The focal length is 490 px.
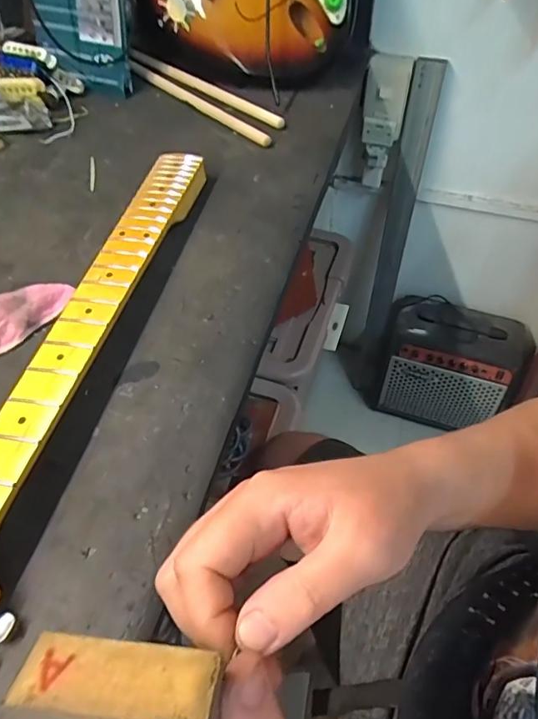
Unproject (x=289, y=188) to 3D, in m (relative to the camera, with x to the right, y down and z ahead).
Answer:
(0.027, -0.207, 0.606)

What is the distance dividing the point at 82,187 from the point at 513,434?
0.546m

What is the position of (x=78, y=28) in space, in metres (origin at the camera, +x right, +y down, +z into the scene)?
(-0.259, -0.451, 0.707)

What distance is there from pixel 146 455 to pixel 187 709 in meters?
0.246

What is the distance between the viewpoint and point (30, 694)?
16.5cm

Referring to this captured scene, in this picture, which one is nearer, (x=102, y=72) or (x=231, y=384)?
(x=231, y=384)

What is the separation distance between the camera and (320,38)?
0.697 m

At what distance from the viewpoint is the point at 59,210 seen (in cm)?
58.3

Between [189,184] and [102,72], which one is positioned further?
[102,72]

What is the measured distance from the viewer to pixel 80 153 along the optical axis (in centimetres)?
65.0

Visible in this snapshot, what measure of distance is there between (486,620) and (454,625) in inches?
1.17

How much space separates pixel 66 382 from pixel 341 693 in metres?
0.394

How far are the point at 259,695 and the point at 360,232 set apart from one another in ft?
3.324

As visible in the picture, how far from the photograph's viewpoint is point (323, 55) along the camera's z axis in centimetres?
71.5

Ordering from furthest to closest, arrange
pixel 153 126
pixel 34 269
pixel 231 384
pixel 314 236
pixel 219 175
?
pixel 314 236 > pixel 153 126 > pixel 219 175 > pixel 34 269 > pixel 231 384

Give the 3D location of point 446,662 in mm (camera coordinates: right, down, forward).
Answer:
(132, 224, 343)

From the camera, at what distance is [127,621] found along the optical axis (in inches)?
12.55

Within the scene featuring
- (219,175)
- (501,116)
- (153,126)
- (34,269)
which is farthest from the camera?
(501,116)

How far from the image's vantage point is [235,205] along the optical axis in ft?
1.904

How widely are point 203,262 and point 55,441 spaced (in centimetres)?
23.7

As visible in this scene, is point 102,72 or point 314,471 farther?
point 102,72

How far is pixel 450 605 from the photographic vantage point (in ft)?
1.287

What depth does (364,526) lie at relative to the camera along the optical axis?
0.696 ft
